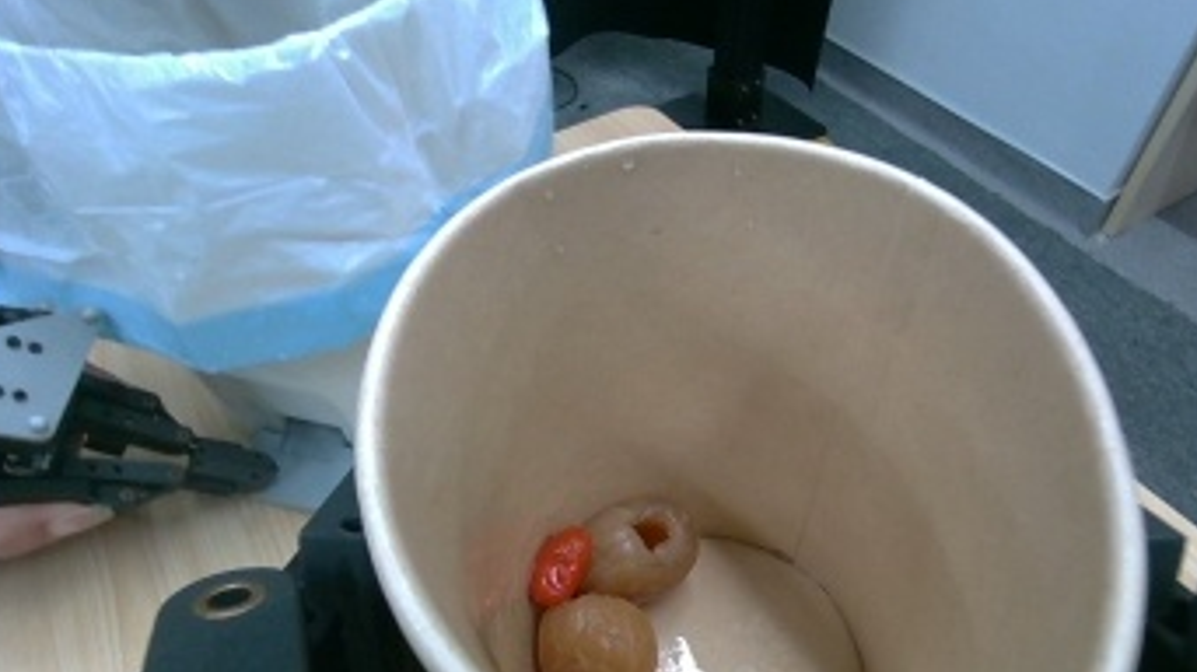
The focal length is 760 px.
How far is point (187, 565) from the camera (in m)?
0.391
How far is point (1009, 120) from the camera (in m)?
1.500
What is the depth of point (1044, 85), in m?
1.402
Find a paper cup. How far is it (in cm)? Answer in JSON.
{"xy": [768, 488], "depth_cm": 15.5}
